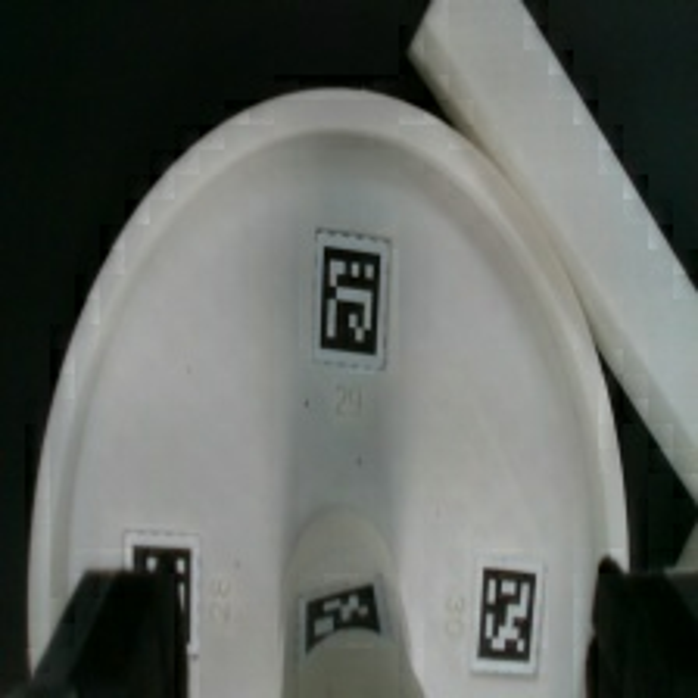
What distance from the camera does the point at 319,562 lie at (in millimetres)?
159

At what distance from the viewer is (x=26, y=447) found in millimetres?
170

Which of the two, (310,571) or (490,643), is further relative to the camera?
(490,643)

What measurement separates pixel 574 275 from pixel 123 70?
0.15m

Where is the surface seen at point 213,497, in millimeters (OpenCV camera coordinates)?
(-49, 30, 173)

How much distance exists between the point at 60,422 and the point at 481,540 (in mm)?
145

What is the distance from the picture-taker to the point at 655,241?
152 millimetres

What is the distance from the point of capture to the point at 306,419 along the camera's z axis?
0.17 meters

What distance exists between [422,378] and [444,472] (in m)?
0.02

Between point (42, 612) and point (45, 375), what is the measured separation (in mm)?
44

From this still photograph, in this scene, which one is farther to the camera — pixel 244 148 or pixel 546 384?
pixel 546 384

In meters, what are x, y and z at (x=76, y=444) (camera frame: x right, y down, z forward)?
(-0.091, 0.019, 0.163)

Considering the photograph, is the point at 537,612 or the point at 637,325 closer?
the point at 637,325

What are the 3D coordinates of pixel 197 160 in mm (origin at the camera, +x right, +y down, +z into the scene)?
(-48, -32, 152)

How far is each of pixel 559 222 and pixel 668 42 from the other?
0.219 feet

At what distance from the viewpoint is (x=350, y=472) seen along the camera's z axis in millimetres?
176

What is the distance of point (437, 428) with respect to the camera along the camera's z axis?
178 mm

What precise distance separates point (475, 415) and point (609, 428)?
4.4 cm

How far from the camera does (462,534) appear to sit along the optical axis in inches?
7.17

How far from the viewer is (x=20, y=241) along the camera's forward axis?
165 millimetres

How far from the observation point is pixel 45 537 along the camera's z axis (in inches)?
6.22
